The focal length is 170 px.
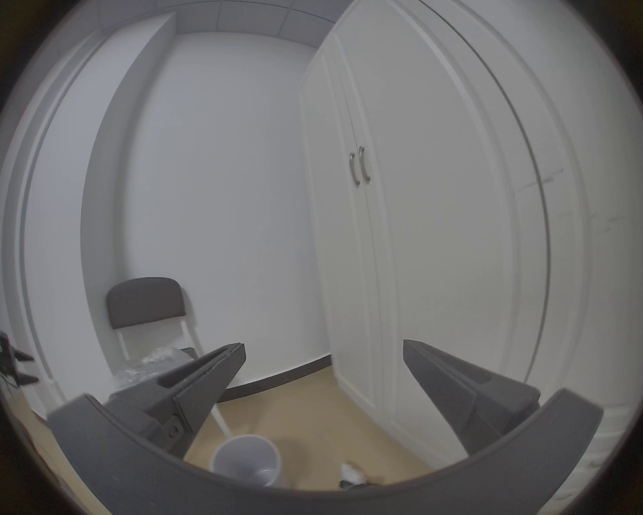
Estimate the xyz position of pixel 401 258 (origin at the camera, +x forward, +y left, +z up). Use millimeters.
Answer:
(405, -200, 0)

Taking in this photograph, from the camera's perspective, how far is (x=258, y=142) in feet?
2.95

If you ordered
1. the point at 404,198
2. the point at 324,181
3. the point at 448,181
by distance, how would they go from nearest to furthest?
the point at 448,181
the point at 404,198
the point at 324,181

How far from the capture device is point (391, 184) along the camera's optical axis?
39.4 centimetres

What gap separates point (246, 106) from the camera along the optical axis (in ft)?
2.77

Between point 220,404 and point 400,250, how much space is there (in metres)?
1.25

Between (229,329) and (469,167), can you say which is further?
(229,329)

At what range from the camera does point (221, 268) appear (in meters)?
0.82

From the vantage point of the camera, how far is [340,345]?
0.76 metres

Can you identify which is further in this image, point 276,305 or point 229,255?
point 276,305

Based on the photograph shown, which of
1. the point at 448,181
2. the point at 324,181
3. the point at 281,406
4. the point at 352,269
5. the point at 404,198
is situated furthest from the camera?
the point at 281,406

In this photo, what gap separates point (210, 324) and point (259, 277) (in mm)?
369

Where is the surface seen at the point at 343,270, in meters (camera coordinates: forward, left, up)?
(0.648, -0.084, -0.044)

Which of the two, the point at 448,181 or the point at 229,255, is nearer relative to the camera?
the point at 448,181

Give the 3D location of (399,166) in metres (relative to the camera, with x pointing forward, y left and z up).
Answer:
(0.362, -0.188, 0.221)

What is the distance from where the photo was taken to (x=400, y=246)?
404 millimetres

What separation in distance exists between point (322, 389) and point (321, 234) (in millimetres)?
898

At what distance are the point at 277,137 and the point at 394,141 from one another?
2.945 ft

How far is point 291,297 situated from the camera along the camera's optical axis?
1001mm

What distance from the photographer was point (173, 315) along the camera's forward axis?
638 millimetres

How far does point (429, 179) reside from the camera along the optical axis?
30.6 cm

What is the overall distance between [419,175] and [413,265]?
0.20 metres

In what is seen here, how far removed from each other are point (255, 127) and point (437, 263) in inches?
47.31
